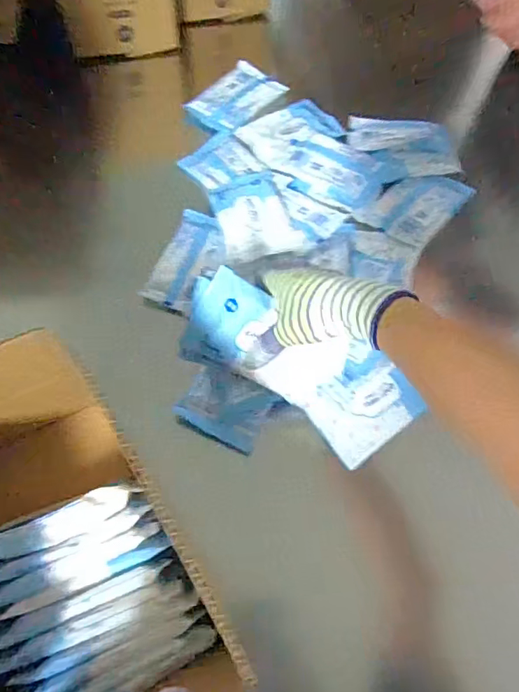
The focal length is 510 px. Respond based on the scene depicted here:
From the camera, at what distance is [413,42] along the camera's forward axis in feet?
3.510

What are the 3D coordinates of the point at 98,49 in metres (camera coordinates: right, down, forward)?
(-0.247, -0.455, 0.778)

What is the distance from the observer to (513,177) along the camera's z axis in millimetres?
822

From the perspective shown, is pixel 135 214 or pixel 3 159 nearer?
pixel 3 159

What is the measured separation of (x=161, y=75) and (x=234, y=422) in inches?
25.03

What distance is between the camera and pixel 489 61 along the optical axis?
1041 mm

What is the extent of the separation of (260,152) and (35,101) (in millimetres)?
365

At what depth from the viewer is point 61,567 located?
363 millimetres

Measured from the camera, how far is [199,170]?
67.2 centimetres

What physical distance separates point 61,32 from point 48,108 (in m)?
0.107

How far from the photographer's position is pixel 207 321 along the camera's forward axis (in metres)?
0.456

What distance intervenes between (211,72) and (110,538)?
863mm

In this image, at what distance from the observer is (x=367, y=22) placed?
105.6 centimetres

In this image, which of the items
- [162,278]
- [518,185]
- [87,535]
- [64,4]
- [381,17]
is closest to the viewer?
[87,535]

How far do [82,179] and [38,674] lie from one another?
741mm

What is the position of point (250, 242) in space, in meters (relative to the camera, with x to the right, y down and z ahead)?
(-0.011, -0.118, 0.581)

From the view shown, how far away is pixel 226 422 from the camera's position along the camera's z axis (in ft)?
1.667

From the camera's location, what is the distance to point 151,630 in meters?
0.349

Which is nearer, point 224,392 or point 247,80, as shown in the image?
point 224,392

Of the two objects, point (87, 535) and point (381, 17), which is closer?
point (87, 535)

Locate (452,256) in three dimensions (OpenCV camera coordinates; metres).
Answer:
(0.352, -0.164, 0.929)

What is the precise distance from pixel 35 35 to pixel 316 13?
608 millimetres

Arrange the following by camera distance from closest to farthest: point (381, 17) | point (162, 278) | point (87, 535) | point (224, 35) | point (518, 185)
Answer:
point (87, 535) < point (162, 278) < point (518, 185) < point (224, 35) < point (381, 17)
